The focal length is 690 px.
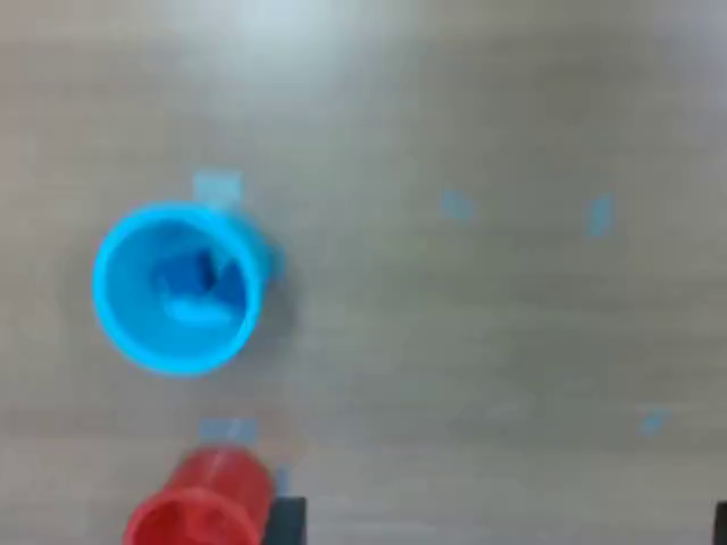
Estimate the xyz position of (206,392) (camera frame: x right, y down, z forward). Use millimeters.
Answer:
(-114, 86, 510)

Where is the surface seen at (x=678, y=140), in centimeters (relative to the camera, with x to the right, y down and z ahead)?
(19.8, -8.4, 43.9)

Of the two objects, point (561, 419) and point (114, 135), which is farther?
point (561, 419)

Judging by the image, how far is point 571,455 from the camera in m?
0.506

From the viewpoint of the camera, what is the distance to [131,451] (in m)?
0.528

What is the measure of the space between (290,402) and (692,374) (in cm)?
28.2

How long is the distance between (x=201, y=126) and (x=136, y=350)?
0.150m

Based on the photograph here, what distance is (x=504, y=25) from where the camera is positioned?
1.397 ft

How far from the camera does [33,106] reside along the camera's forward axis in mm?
459

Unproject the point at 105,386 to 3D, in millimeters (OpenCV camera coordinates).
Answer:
(-189, 82, 514)

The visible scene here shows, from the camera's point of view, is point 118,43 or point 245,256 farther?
point 118,43

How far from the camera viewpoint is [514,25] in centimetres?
42.5

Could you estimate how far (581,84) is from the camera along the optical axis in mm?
433

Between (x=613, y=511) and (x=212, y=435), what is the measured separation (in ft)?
0.990

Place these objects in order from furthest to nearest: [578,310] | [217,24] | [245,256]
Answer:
[578,310] → [217,24] → [245,256]

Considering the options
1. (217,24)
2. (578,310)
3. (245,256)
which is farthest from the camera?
(578,310)

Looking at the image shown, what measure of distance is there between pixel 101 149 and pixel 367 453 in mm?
284

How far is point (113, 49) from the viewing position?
0.445 metres

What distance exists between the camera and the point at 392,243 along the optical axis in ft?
1.542

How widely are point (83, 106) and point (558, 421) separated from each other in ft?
1.277

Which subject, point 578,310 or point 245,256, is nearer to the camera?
point 245,256

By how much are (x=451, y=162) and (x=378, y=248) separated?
0.075 m

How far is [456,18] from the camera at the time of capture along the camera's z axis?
1.399 ft
